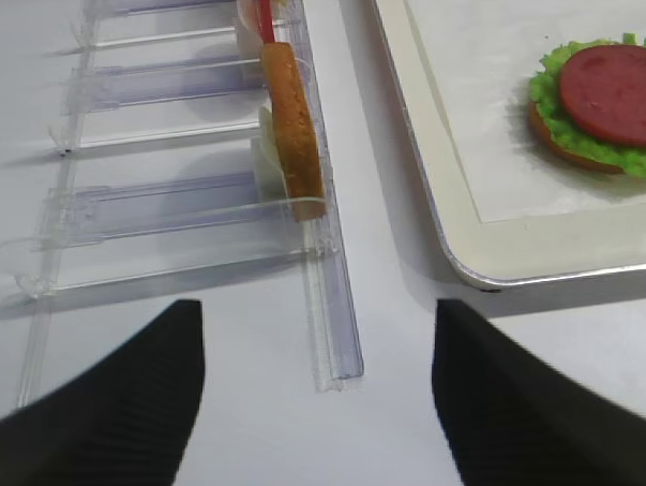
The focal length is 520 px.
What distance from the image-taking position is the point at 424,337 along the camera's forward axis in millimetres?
285

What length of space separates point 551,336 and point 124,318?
232 millimetres

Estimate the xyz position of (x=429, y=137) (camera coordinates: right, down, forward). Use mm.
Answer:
(72, -72, 355)

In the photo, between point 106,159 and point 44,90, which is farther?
point 44,90

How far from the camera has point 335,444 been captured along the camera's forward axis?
0.26 metres

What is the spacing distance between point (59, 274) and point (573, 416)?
307 millimetres

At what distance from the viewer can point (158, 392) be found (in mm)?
92

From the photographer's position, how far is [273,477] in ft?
0.83

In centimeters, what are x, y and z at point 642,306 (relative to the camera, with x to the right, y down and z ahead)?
(17.2, 3.4, 29.0)

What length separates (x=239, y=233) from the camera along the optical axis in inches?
12.74

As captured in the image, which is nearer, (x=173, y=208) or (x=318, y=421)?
(x=318, y=421)

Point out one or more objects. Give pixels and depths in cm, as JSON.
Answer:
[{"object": "tomato slice", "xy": [616, 78], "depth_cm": 33.5}]

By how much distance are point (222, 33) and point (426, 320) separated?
0.934 ft

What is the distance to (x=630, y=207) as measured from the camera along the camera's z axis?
0.32 m

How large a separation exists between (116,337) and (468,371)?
241 millimetres

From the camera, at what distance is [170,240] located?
323 millimetres

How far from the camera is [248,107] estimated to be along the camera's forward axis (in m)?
0.38

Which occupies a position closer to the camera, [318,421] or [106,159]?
[318,421]
